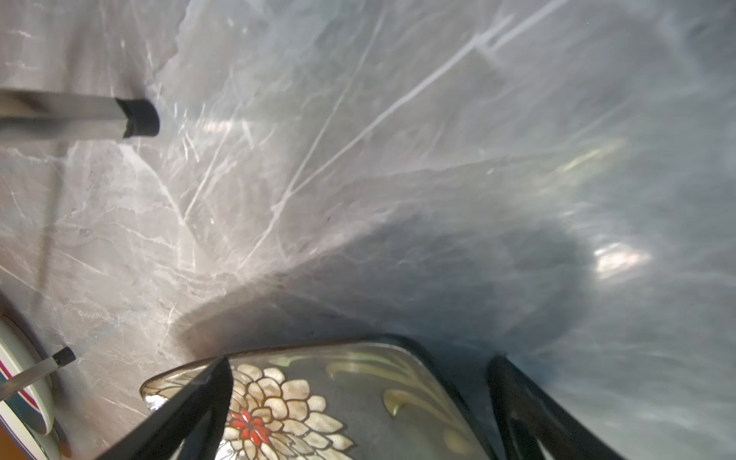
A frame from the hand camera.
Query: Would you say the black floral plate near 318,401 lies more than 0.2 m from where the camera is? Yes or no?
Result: no
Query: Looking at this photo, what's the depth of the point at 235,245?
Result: I'd estimate 0.128 m.
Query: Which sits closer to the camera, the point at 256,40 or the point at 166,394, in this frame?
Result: The point at 256,40 is the nearer one.
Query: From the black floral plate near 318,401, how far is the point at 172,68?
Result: The distance is about 0.155 m.
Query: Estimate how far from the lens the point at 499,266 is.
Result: I'd say 0.084 m.
